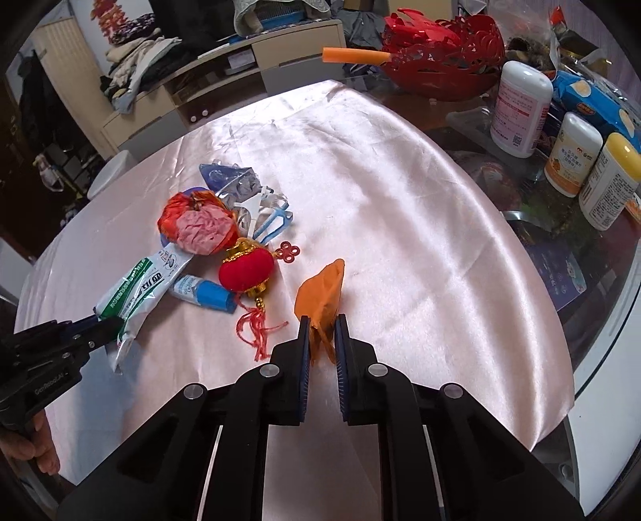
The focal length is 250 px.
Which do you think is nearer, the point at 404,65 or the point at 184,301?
the point at 184,301

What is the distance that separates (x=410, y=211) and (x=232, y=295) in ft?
0.449

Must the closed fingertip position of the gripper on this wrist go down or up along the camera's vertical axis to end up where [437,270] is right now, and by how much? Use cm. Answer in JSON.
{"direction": "up", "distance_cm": 3.2}

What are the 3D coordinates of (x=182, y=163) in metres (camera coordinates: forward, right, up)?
(0.292, -0.197, 0.143)

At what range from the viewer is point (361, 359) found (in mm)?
87

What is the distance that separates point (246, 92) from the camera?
48.22 inches

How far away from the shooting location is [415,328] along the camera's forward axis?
0.425ft

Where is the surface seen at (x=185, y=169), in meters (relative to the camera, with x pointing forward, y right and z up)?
(0.277, -0.179, 0.126)

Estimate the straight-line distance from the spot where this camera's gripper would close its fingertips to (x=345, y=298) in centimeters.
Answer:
2.8

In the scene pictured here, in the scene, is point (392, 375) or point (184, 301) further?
point (184, 301)

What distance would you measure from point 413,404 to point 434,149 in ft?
0.633

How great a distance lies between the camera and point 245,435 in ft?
0.166

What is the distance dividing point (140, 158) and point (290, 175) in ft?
4.993

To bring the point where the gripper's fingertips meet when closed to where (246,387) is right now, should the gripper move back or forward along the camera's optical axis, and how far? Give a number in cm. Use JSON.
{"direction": "back", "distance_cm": 6.0}

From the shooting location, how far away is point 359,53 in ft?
0.759

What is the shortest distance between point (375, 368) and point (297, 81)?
57.99 inches

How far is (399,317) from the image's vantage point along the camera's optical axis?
0.443ft

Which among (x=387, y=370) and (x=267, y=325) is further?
(x=267, y=325)

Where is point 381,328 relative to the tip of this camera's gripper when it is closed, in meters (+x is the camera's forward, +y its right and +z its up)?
(0.005, 0.034, 0.000)

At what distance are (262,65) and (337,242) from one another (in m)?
1.355

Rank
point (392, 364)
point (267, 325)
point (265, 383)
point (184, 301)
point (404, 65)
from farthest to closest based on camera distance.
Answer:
point (404, 65)
point (184, 301)
point (267, 325)
point (392, 364)
point (265, 383)

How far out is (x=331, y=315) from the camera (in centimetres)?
12.1

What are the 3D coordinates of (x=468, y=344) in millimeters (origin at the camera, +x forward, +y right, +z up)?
(115, 84, -46)

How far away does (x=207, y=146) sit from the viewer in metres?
0.297

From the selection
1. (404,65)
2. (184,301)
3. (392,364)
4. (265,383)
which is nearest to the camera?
(265,383)

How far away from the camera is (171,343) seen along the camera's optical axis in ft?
0.505
